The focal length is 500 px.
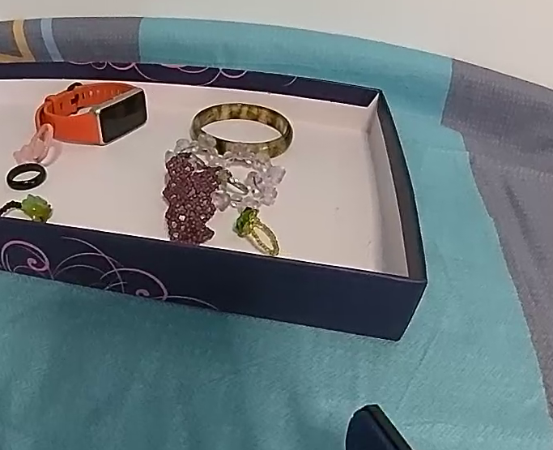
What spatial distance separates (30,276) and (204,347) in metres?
0.083

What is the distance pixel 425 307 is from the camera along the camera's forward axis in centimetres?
20.6

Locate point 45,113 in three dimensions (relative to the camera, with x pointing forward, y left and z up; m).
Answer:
(0.273, 0.136, 0.071)

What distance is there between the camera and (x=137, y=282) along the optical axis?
0.184 meters

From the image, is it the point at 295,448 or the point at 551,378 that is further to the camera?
the point at 551,378

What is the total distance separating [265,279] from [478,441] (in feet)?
0.322

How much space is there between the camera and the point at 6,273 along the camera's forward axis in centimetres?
19.0

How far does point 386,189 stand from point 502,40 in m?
0.219

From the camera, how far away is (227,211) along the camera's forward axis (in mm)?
241

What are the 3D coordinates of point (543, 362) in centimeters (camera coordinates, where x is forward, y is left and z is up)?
(18.8, -12.0, -5.4)

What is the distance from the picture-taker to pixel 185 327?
181 millimetres

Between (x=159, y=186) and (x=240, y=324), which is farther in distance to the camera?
(x=159, y=186)

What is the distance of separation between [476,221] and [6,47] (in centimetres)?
40.3

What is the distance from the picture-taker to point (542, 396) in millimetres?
174

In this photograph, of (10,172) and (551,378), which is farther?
(10,172)

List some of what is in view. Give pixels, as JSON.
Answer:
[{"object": "small green ring", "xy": [253, 229]}]

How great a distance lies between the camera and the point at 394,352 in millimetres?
184

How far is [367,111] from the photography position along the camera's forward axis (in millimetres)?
324
